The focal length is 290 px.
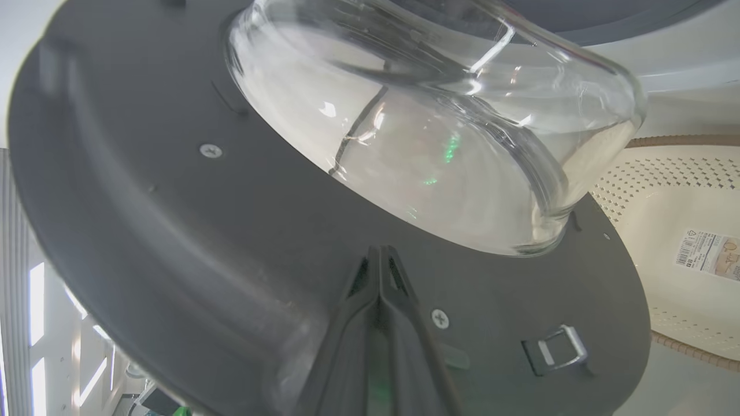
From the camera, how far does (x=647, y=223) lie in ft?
1.291

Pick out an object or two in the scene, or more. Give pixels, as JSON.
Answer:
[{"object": "metal latch", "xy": [557, 350]}]

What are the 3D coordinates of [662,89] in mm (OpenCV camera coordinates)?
(324, -127, 293)

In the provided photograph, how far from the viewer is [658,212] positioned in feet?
1.275

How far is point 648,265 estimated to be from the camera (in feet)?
1.328

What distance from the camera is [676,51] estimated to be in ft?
0.808

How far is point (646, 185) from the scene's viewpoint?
14.88 inches

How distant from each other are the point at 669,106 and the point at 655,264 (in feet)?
0.783

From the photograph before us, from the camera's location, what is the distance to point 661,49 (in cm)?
25.5

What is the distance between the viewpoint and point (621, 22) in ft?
0.866

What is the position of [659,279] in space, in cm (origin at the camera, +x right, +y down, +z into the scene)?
(44.1, 11.4, 40.6)

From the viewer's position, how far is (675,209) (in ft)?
1.266
